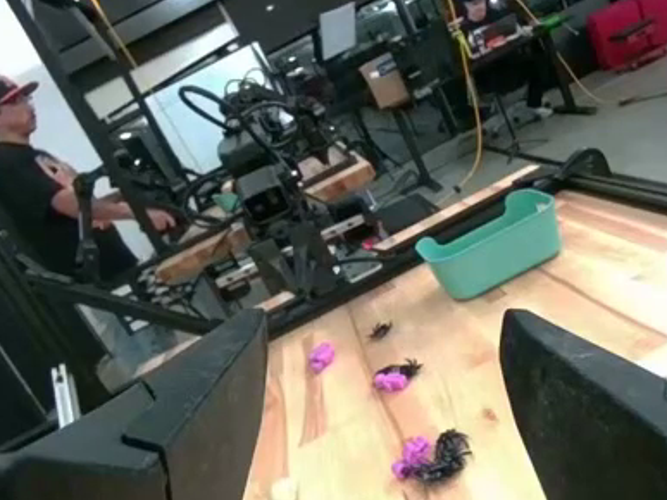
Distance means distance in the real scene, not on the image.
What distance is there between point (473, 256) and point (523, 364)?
20.04 inches

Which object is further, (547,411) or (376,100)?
(376,100)

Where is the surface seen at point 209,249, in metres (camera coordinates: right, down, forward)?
(-0.398, -0.003, 1.819)

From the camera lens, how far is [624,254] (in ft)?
1.789

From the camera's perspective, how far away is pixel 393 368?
0.552 metres

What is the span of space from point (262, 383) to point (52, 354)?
75.3 centimetres

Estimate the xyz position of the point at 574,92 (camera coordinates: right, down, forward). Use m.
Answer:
(2.074, -1.355, 4.760)

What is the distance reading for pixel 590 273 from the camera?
0.544 metres

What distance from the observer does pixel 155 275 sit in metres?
1.862

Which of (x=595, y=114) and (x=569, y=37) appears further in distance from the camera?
(x=569, y=37)

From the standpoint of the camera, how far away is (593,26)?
4666mm

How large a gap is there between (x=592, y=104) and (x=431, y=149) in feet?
4.388

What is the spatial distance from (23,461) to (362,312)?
69.7 cm

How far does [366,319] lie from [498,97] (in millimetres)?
4107

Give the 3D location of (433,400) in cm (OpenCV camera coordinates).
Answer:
(8.6, 12.9, 47.9)

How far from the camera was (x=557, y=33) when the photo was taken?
4632 millimetres

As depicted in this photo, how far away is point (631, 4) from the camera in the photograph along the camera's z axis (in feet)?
15.305

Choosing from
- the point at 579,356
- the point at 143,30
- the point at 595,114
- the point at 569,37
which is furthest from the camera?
the point at 569,37

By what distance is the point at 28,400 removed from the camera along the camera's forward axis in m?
3.335

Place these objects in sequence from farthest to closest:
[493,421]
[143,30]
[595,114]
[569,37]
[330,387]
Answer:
[569,37] > [595,114] > [143,30] > [330,387] > [493,421]

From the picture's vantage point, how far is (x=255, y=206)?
1.958ft

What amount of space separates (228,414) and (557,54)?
502.3cm
